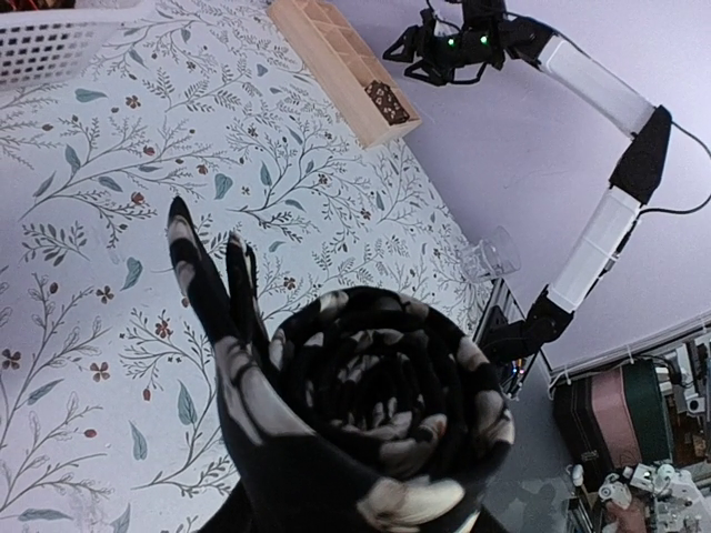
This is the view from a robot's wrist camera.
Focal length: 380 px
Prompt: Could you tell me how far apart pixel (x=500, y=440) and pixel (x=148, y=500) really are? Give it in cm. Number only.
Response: 23.8

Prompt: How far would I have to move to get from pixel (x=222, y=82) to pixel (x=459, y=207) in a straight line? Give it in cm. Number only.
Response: 53.3

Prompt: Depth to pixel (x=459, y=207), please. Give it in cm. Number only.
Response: 76.4

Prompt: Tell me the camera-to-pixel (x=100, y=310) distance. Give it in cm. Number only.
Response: 22.1

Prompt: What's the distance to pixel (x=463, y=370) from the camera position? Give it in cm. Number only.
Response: 7.8

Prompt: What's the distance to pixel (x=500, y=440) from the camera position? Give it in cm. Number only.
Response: 6.1

